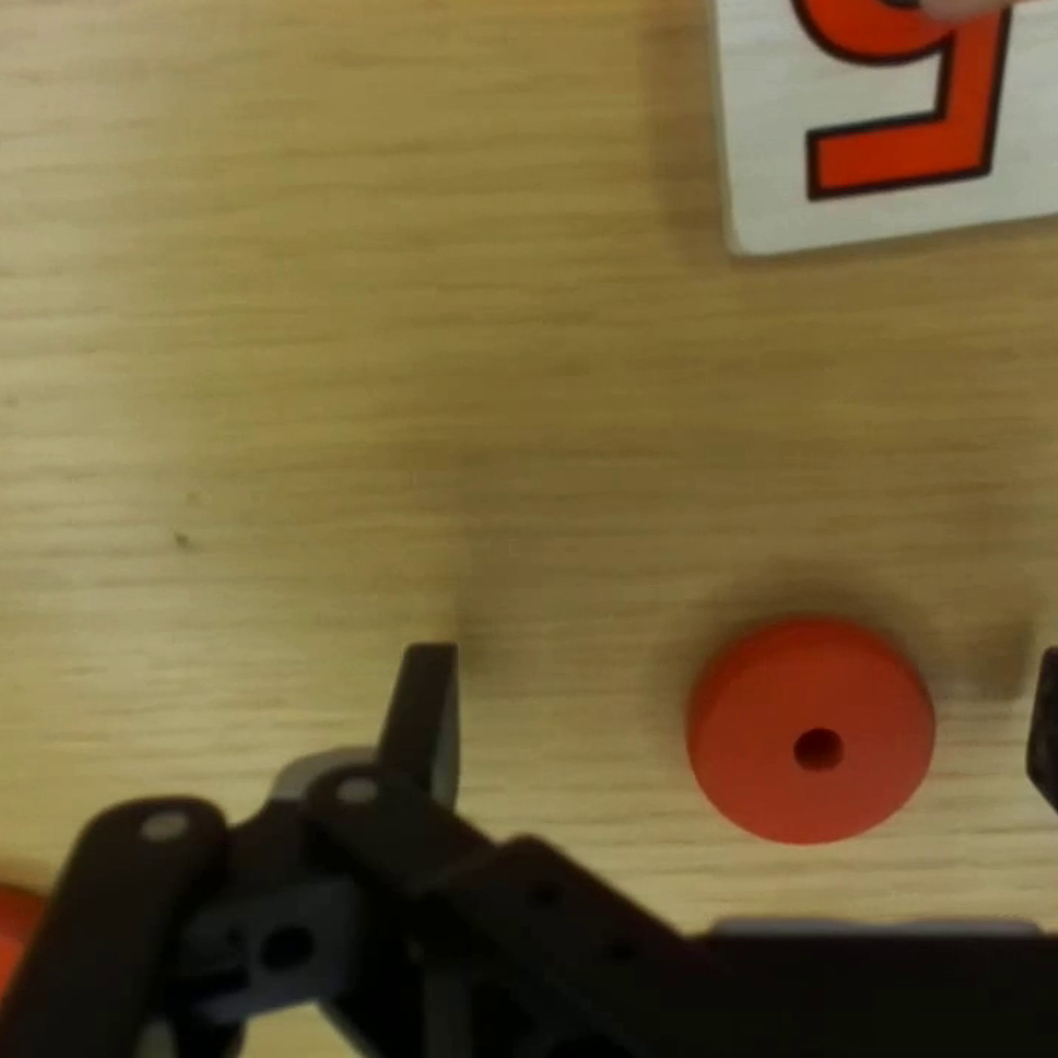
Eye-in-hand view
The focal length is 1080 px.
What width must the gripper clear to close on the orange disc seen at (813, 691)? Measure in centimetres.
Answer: The physical width of the orange disc seen at (813, 691) comes out to 3.7 centimetres.
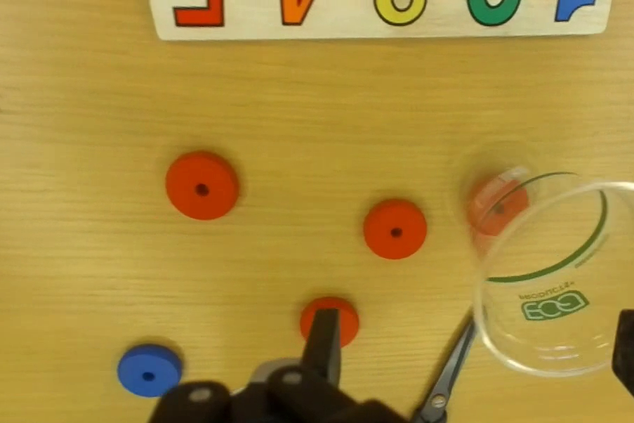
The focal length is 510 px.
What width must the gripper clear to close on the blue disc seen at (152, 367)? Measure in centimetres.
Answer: The physical width of the blue disc seen at (152, 367) comes out to 3.9 centimetres.
